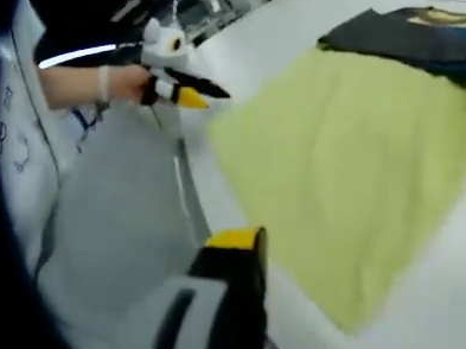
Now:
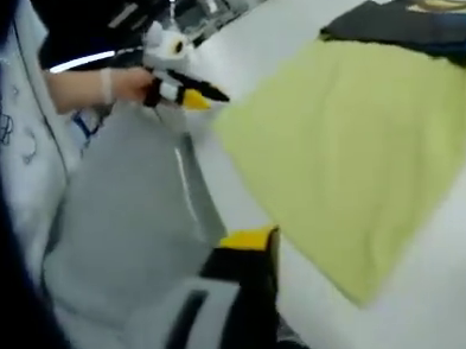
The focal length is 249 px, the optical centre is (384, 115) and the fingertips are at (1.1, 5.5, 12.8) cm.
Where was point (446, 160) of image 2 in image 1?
[443, 188]
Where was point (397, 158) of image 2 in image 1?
[392, 182]
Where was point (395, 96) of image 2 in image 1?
[392, 116]
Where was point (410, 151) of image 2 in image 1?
[406, 176]
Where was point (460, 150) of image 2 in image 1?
[460, 174]
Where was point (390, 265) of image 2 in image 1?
[380, 298]
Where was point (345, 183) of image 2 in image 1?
[337, 205]
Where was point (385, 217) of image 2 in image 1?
[377, 246]
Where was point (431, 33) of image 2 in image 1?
[432, 49]
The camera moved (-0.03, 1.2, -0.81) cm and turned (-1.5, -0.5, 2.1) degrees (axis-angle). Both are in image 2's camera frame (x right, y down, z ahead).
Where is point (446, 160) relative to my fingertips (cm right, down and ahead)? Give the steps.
Match in image 1: (443, 188)
Lens distortion: too large to triangulate
Depth ≈ 17.8 cm
Right of the camera ≈ 4.6 cm
Down from the camera ≈ 3.3 cm
From the fingertips = (right, down, depth) - fingertips = (4.6, 3.3, 17.8) - (1.1, 5.5, 12.8) = (3.5, -2.2, 5.0) cm
Is that point where the fingertips would close? no
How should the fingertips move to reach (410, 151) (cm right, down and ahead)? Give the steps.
Match in image 1: (406, 176)
Lens distortion: too large to triangulate
Depth ≈ 19.5 cm
Right of the camera = (x - centre x) * depth / focal length = (410 - 384) * 19.5 / 249 = 2.0 cm
Down from the camera = (y - centre y) * depth / focal length = (151 - 115) * 19.5 / 249 = 2.8 cm
From the fingertips = (right, down, depth) - fingertips = (2.0, 2.8, 19.5) - (1.1, 5.5, 12.8) = (0.9, -2.7, 6.7) cm
Is that point where the fingertips would close? no
